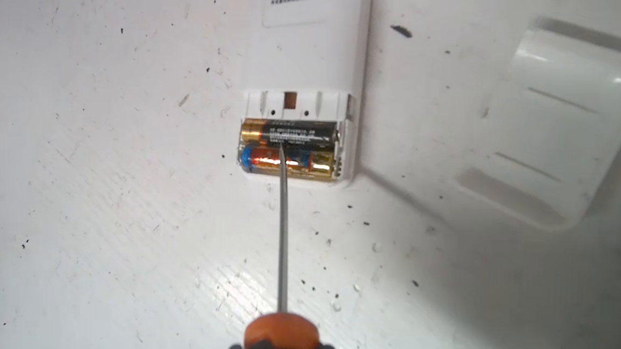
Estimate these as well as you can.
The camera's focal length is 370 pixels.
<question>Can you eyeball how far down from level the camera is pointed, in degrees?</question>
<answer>about 67 deg</answer>
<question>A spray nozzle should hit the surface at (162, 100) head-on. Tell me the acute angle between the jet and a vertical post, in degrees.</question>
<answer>about 0 deg</answer>
